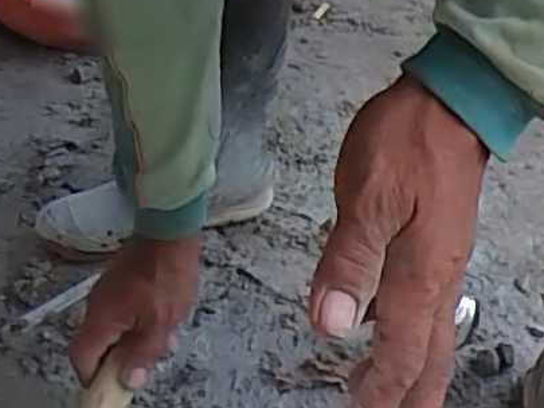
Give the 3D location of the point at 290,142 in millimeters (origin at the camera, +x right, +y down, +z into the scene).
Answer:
(25, -84, 1070)

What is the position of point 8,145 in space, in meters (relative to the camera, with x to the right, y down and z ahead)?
(-0.371, -0.081, 1.069)

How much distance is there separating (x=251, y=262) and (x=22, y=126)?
17.39 inches

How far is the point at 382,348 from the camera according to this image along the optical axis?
32.5 cm

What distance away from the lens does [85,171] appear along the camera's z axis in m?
1.014

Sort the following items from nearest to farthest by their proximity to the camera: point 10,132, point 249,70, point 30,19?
point 249,70 < point 10,132 < point 30,19

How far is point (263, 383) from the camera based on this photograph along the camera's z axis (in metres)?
0.734

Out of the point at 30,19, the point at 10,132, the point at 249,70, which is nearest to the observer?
the point at 249,70

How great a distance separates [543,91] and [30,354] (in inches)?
23.51

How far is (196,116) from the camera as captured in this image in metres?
0.539

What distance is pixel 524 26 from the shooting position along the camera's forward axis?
12.22 inches

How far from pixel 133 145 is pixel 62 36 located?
0.785 metres

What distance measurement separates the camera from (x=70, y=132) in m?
1.082

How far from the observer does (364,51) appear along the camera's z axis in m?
1.263

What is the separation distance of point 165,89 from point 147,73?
1.7 cm

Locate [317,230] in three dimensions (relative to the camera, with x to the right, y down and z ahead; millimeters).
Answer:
(55, 33, 929)

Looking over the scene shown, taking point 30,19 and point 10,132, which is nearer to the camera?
point 10,132

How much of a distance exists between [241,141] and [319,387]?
29.0cm

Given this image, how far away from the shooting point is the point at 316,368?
73.9 cm

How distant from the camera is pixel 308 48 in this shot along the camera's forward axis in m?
1.258

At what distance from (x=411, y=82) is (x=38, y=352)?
0.564m
